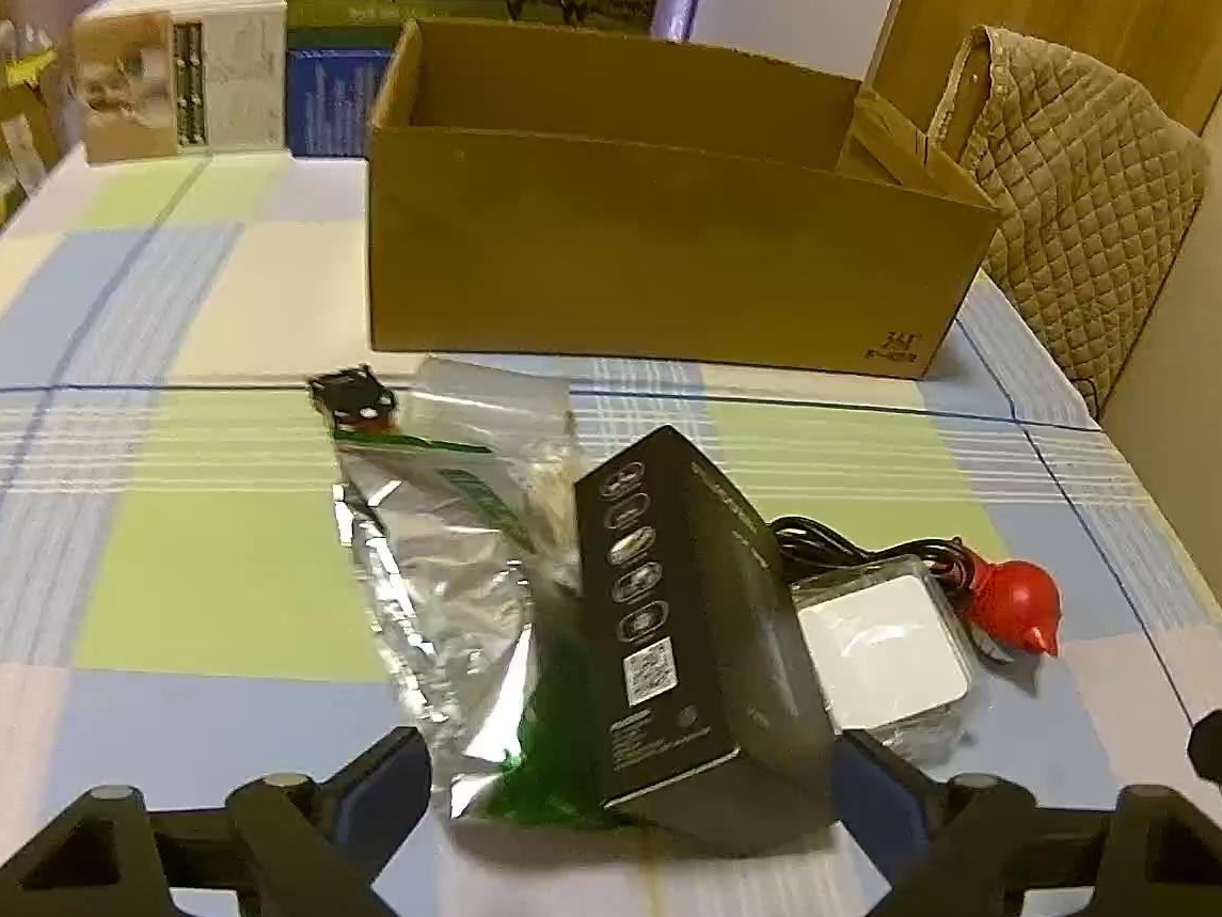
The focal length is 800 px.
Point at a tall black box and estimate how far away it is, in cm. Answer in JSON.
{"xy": [711, 716], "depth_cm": 20.4}
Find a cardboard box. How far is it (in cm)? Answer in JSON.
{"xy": [569, 191], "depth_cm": 34.3}
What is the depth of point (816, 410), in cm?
44.0
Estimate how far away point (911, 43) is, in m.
0.681
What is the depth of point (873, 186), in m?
0.361
